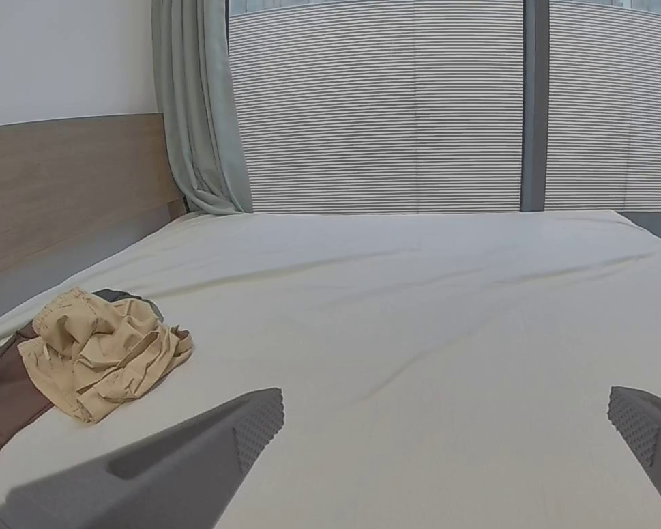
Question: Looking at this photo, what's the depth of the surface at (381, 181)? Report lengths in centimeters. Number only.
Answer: 153.9

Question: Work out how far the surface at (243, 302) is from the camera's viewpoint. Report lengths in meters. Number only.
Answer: 0.852

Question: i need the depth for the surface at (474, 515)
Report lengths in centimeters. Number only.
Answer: 31.9

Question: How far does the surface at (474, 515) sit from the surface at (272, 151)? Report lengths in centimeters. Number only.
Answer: 156.9

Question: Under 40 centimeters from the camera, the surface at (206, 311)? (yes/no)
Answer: no

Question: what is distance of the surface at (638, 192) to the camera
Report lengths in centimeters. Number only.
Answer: 110.9

